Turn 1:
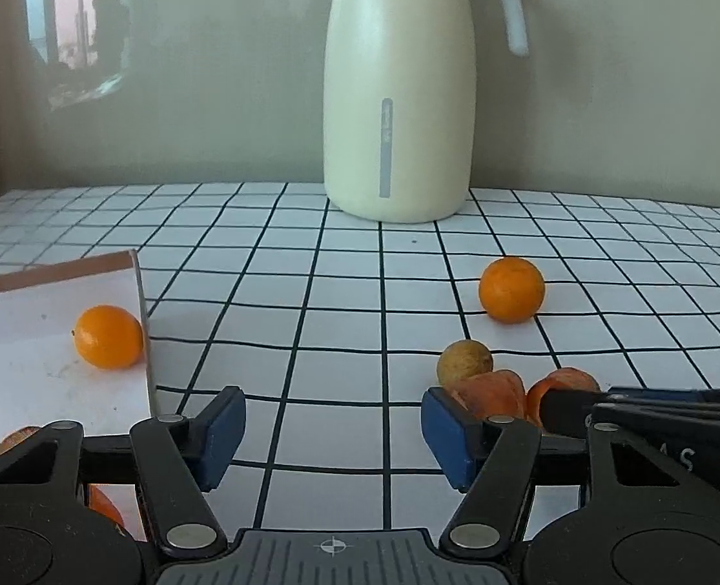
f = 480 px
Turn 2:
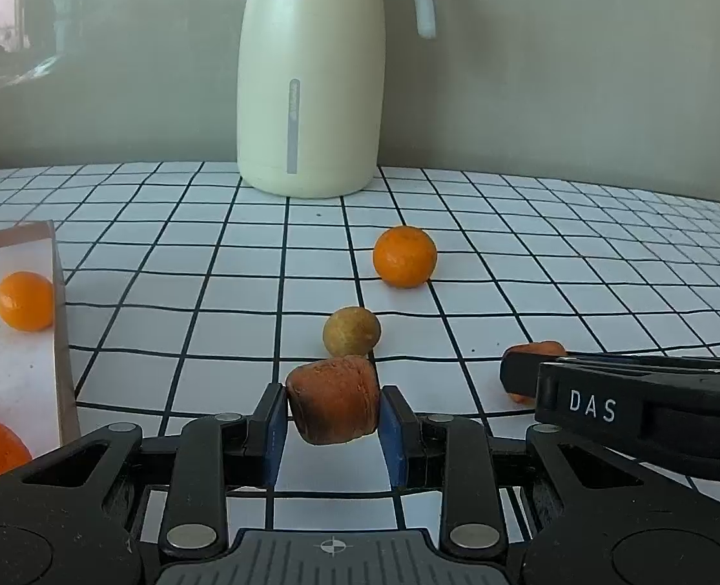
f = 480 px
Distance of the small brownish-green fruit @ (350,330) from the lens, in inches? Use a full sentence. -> The small brownish-green fruit @ (350,330) is at a depth of 8.8 in.
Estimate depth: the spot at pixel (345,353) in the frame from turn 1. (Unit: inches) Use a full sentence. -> The estimated depth of the spot at pixel (345,353) in the frame from turn 1 from the camera is 9.8 in.
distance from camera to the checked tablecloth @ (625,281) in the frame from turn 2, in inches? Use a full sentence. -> Seen from the camera, the checked tablecloth @ (625,281) in the frame from turn 2 lies at a depth of 13.1 in.
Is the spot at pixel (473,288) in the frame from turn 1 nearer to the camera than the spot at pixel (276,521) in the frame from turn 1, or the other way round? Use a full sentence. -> Weighing the spot at pixel (276,521) in the frame from turn 1 against the spot at pixel (473,288) in the frame from turn 1 for camera distance, the nearer is the spot at pixel (276,521) in the frame from turn 1.
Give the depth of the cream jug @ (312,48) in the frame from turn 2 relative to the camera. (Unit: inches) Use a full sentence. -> From the lens, the cream jug @ (312,48) in the frame from turn 2 is about 13.5 in away.
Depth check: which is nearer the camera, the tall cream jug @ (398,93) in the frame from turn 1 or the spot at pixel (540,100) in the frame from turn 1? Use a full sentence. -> Between the tall cream jug @ (398,93) in the frame from turn 1 and the spot at pixel (540,100) in the frame from turn 1, the one closer to the camera is the tall cream jug @ (398,93) in the frame from turn 1.
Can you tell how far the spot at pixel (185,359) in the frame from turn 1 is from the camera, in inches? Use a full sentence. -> The estimated depth of the spot at pixel (185,359) in the frame from turn 1 from the camera is 9.4 in.
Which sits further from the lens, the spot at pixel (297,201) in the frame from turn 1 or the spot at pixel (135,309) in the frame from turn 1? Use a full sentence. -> Between the spot at pixel (135,309) in the frame from turn 1 and the spot at pixel (297,201) in the frame from turn 1, the one lying at greater depth is the spot at pixel (297,201) in the frame from turn 1.
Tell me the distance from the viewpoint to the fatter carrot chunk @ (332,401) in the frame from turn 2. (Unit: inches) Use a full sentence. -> Relative to the camera, the fatter carrot chunk @ (332,401) in the frame from turn 2 sits at a depth of 5.5 in.
